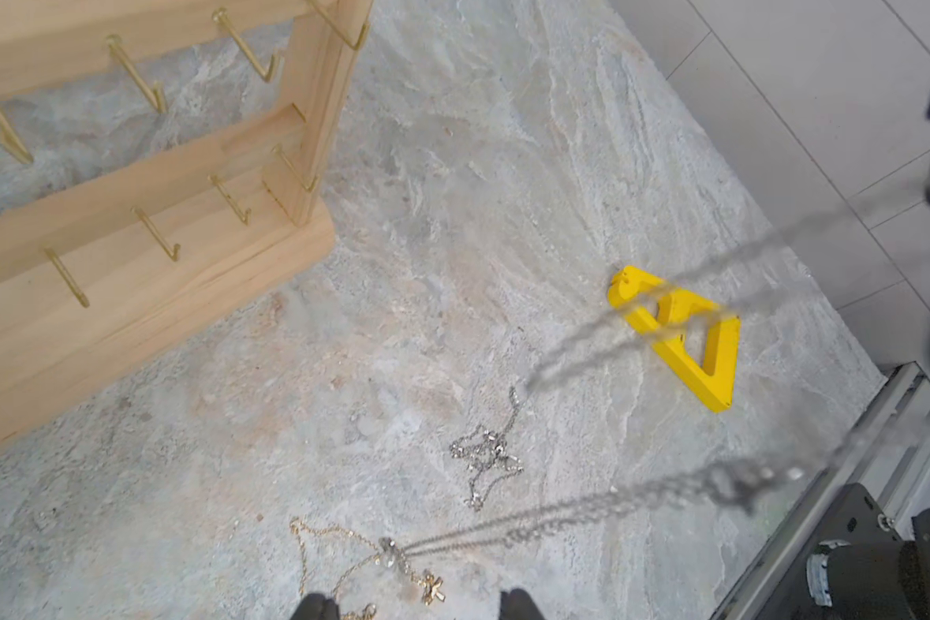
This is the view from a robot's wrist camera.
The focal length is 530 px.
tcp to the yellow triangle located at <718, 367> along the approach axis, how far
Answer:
0.308 m
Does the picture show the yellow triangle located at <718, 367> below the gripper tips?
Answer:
no
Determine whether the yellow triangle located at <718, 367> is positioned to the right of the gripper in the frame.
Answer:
yes
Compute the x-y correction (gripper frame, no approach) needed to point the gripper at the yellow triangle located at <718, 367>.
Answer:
0.249 m right and 0.152 m down
